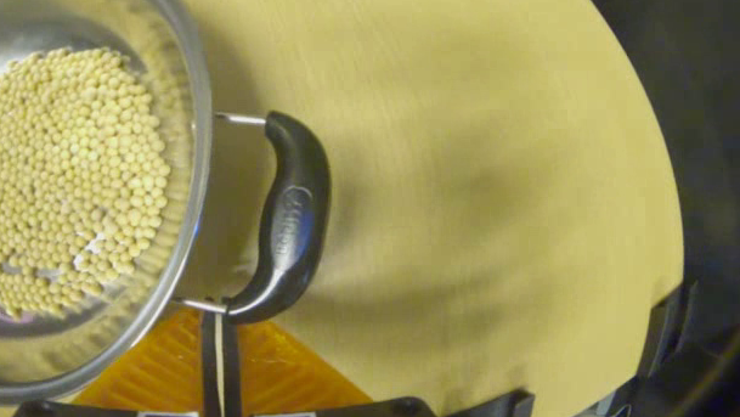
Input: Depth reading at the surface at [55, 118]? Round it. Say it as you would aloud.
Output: Seventeen centimetres.
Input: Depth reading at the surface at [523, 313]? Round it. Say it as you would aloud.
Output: Twenty-two centimetres.
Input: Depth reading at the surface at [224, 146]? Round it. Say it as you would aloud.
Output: Twenty centimetres.
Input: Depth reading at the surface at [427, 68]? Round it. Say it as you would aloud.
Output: Twenty-three centimetres.
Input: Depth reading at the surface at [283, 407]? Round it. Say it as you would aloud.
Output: Nine centimetres.
